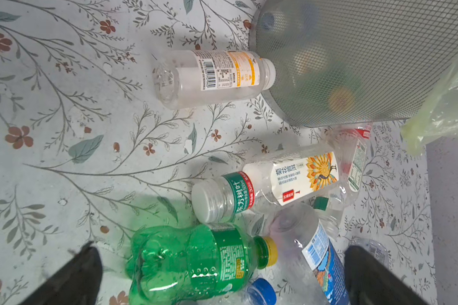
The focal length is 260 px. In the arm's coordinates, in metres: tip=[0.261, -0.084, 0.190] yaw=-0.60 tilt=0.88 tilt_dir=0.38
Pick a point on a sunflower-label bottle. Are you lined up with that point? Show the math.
Sunflower-label bottle: at (281, 180)
Where the gripper would land if lowered straight down: (113, 211)
Gap right in the picture ≈ 0.164 m
Gap up in the picture ≈ 0.025 m
Picture right, in the arm's axes = (cos(yaw), sin(yaw)) = (cos(-0.60), sin(-0.60)) = (0.825, -0.565)
Picture up, in the arm's axes = (-sin(yaw), cos(yaw)) = (0.565, 0.825)
Move = gap right × picture right + gap up × picture up = 0.164 × (0.825, -0.565) + 0.025 × (0.565, 0.825) = (0.149, -0.072) m
Goal = tip + move = (0.261, -0.084) + (0.149, -0.072) = (0.410, -0.156) m
Distance to move = √(0.149² + (-0.072)²) = 0.165 m
Lined up (within 0.02 m)? 0.165 ≥ 0.02, so no
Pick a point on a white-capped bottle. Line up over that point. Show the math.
White-capped bottle: at (210, 77)
Where the gripper would land if lowered straight down: (113, 211)
Gap right in the picture ≈ 0.070 m
Gap up in the picture ≈ 0.123 m
Picture right, in the arm's axes = (cos(yaw), sin(yaw)) = (cos(-0.60), sin(-0.60)) = (0.825, -0.565)
Picture up, in the arm's axes = (-sin(yaw), cos(yaw)) = (0.565, 0.825)
Move = gap right × picture right + gap up × picture up = 0.070 × (0.825, -0.565) + 0.123 × (0.565, 0.825) = (0.127, 0.062) m
Goal = tip + move = (0.261, -0.084) + (0.127, 0.062) = (0.388, -0.022) m
Distance to move = √(0.127² + 0.062²) = 0.141 m
Already lined up (within 0.02 m)? 0.141 ≥ 0.02, so no
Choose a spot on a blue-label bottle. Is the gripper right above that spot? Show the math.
Blue-label bottle: at (321, 256)
Where the gripper would land if lowered straight down: (113, 211)
Gap right in the picture ≈ 0.219 m
Gap up in the picture ≈ -0.056 m
Picture right, in the arm's axes = (cos(yaw), sin(yaw)) = (cos(-0.60), sin(-0.60)) = (0.825, -0.565)
Picture up, in the arm's axes = (-sin(yaw), cos(yaw)) = (0.565, 0.825)
Move = gap right × picture right + gap up × picture up = 0.219 × (0.825, -0.565) + (-0.056) × (0.565, 0.825) = (0.149, -0.170) m
Goal = tip + move = (0.261, -0.084) + (0.149, -0.170) = (0.410, -0.254) m
Distance to move = √(0.149² + (-0.170)²) = 0.226 m
Lined up (within 0.02 m)? 0.226 ≥ 0.02, so no
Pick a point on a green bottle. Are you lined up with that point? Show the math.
Green bottle: at (194, 265)
Where the gripper would land if lowered straight down: (113, 211)
Gap right in the picture ≈ 0.057 m
Gap up in the picture ≈ -0.040 m
Picture right, in the arm's axes = (cos(yaw), sin(yaw)) = (cos(-0.60), sin(-0.60)) = (0.825, -0.565)
Picture up, in the arm's axes = (-sin(yaw), cos(yaw)) = (0.565, 0.825)
Move = gap right × picture right + gap up × picture up = 0.057 × (0.825, -0.565) + (-0.040) × (0.565, 0.825) = (0.024, -0.065) m
Goal = tip + move = (0.261, -0.084) + (0.024, -0.065) = (0.285, -0.149) m
Distance to move = √(0.024² + (-0.065)²) = 0.069 m
Lined up (within 0.02 m)? 0.069 ≥ 0.02, so no
